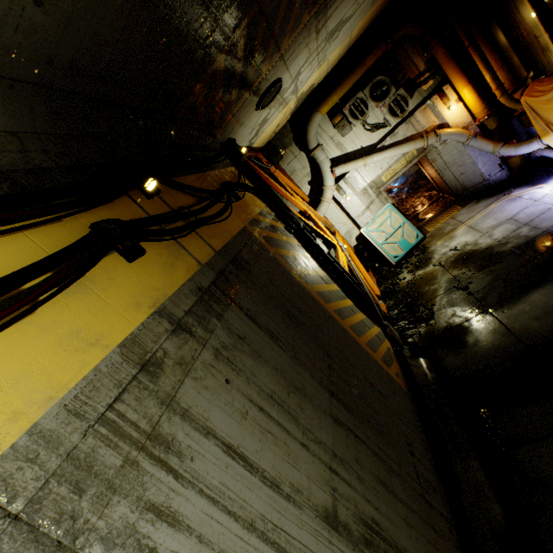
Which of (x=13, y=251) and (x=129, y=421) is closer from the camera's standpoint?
(x=129, y=421)

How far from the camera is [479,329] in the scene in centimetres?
638

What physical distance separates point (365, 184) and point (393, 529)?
10.8 metres

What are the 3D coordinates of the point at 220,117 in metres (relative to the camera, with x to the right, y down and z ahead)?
(-1.08, -3.06, 5.34)

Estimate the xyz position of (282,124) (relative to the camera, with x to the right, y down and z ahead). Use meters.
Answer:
(0.22, -5.85, 10.66)

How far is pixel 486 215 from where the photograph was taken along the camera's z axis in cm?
938

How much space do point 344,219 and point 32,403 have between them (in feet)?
39.4

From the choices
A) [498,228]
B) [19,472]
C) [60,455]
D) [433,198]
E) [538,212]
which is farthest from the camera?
[433,198]

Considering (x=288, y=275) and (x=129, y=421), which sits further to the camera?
(x=288, y=275)

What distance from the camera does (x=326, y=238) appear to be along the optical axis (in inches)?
366

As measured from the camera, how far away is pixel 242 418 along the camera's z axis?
2086 millimetres

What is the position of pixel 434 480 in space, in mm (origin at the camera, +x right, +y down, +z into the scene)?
(2191, 2839, 3842)

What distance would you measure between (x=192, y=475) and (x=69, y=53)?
3.05 meters

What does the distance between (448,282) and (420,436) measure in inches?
212

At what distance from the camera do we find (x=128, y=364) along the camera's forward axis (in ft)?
5.59

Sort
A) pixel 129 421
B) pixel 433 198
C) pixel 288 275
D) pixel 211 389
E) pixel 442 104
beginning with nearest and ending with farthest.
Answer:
pixel 129 421, pixel 211 389, pixel 288 275, pixel 442 104, pixel 433 198

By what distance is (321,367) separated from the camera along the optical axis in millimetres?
3475

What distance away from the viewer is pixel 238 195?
504cm

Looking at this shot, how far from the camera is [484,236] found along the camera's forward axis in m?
8.68

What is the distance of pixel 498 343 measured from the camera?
5805 millimetres

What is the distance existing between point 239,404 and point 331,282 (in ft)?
14.6

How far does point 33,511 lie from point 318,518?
1800 millimetres

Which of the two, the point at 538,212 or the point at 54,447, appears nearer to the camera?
the point at 54,447
